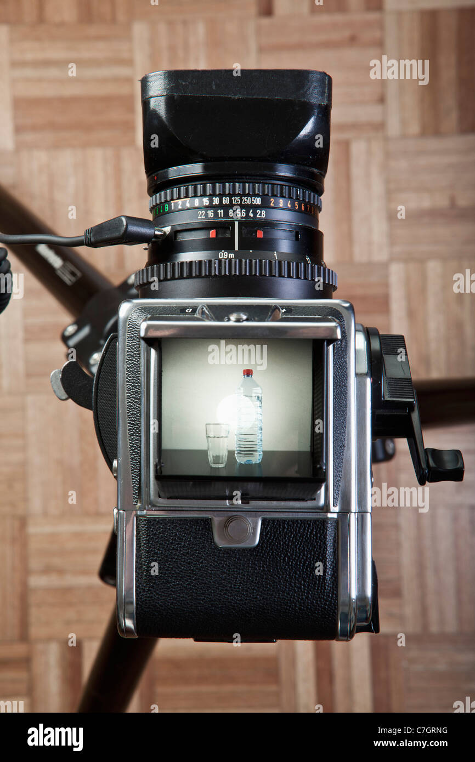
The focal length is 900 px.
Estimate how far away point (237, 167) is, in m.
0.395
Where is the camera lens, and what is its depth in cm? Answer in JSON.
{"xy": [236, 183], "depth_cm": 39.5}
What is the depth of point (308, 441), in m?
0.373
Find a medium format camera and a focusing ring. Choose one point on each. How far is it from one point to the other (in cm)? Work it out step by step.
Medium format camera: pixel (248, 381), depth ≈ 36.9 cm
Focusing ring: pixel (236, 269), depth ≈ 38.8 cm
Gap across the image ≈ 4.9 cm
Depth gap = 38.8 - 36.9 = 1.9 cm
Straight-line distance = sqrt(gap across the image^2 + depth gap^2) = sqrt(4.9^2 + 1.9^2) = 5.3 cm
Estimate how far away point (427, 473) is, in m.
0.387
